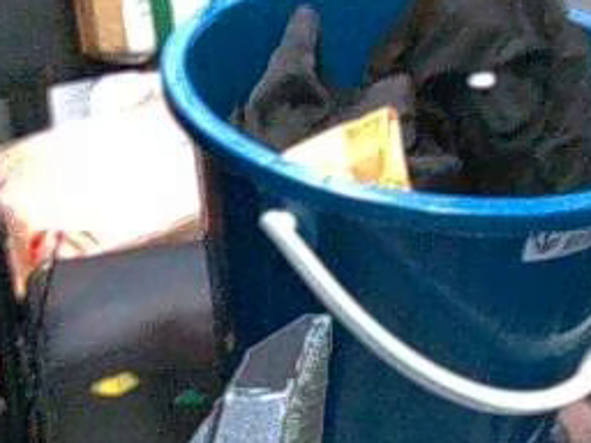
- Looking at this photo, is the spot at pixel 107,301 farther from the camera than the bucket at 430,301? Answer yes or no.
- Yes.
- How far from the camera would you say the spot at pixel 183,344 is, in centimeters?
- 75.5 centimeters.
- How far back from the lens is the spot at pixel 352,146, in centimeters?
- 56.9 centimeters.
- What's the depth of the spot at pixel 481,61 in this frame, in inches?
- 22.8 inches.
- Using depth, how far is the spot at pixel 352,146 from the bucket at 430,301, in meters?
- 0.154 meters.
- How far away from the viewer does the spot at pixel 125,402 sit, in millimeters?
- 697 millimeters.
